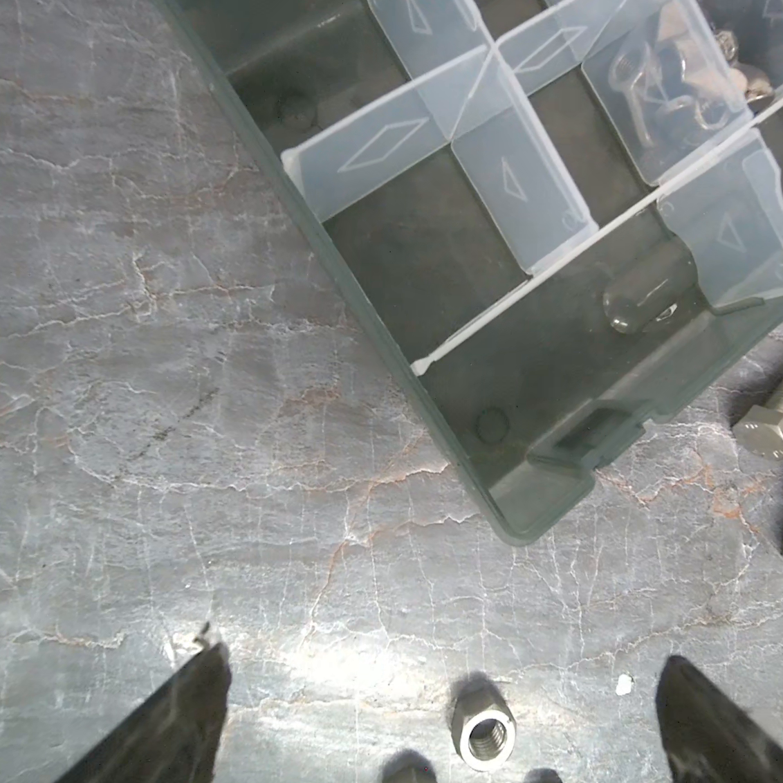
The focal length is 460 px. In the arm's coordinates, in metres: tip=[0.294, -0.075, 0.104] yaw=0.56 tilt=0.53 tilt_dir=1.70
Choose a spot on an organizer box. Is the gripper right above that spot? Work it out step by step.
Organizer box: pixel (524, 402)
Where the gripper would land: (379, 544)
Error right in the picture ≈ 0.063 m
Error up in the picture ≈ 0.055 m
Picture right, in the arm's axes = (cos(yaw), sin(yaw)) = (cos(0.56), sin(0.56)) = (0.847, 0.531)
Picture up, in the arm's axes = (-sin(yaw), cos(yaw)) = (-0.531, 0.847)
Move = error right × picture right + error up × picture up = 0.063 × (0.847, 0.531) + 0.055 × (-0.531, 0.847) = (0.024, 0.080) m
Target = tip + move = (0.294, -0.075) + (0.024, 0.080) = (0.318, 0.005) m
Distance to move = √(0.024² + 0.080²) = 0.084 m
Lined up (within 0.02 m)? 0.084 ≥ 0.02, so no
